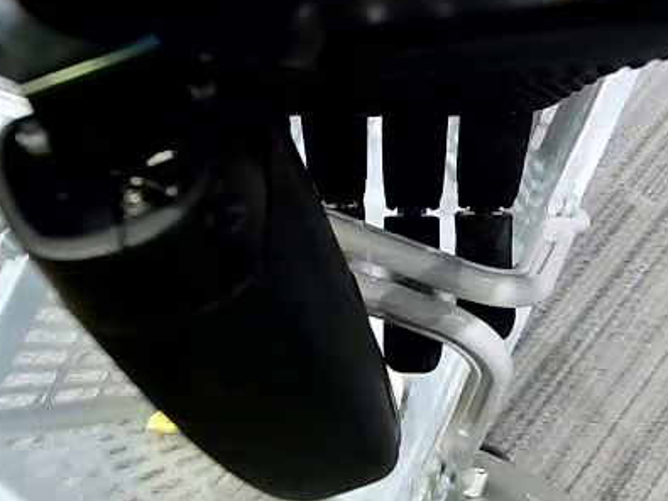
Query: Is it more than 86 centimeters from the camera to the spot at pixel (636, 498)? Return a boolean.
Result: False
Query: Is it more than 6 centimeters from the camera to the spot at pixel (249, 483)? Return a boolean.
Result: True
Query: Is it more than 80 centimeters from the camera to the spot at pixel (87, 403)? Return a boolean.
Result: False
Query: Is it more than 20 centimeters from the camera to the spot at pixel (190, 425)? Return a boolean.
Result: False
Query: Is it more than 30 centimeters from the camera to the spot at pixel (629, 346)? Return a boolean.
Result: True
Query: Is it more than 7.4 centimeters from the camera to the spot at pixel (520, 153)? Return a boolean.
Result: True
